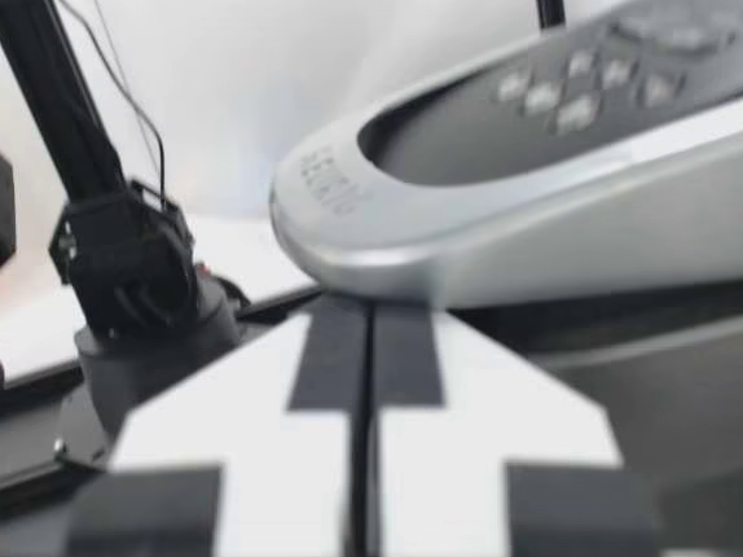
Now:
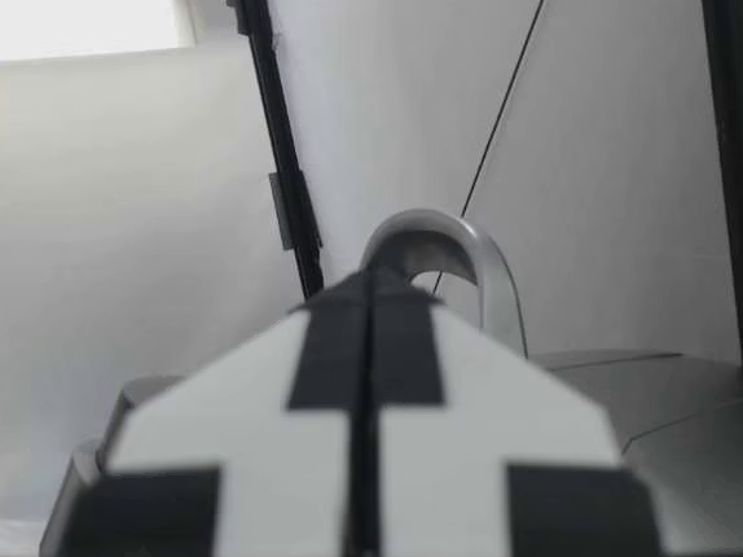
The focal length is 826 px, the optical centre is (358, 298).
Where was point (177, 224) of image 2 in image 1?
out of view
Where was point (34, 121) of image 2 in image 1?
out of view
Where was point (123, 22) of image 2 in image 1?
out of view
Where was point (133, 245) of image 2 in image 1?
out of view
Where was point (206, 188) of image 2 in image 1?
out of view
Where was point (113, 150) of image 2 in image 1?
out of view
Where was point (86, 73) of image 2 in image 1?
out of view
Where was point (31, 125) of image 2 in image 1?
out of view
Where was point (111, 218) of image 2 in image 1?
out of view
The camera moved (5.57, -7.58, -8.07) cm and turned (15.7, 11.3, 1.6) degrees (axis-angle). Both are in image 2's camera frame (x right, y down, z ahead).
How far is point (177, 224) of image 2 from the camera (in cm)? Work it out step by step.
In image 1: out of view, so can't triangulate
Depth ≈ 96.7 cm
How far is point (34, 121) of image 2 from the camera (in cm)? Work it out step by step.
In image 1: out of view, so can't triangulate
Depth ≈ 96.0 cm
